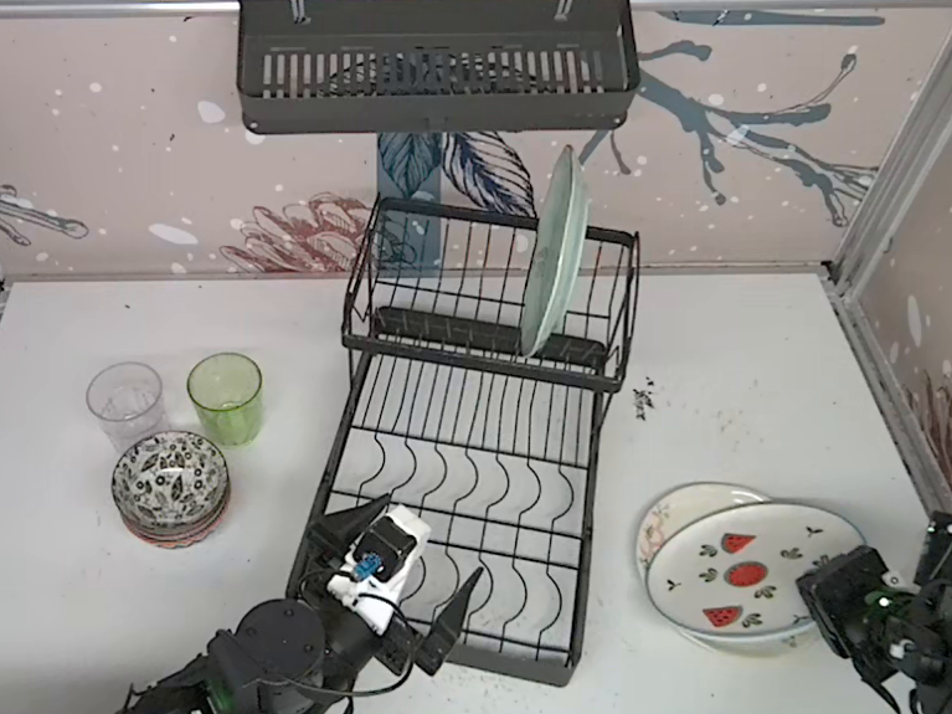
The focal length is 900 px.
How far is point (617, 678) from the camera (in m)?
0.892
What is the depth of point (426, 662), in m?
0.693
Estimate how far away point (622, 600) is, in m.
0.931
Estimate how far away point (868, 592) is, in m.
0.733
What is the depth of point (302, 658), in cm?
56.1
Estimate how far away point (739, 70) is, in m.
1.052
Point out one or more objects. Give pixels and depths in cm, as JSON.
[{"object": "clear plastic cup", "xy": [129, 400], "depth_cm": 106.7}, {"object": "pink floral bowl", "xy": [163, 478], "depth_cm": 97.4}, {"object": "green glass tumbler", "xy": [229, 406], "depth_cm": 99.0}]
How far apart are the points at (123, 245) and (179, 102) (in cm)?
23.9
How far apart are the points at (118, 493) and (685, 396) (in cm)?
67.1
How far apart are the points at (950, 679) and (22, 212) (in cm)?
111.3
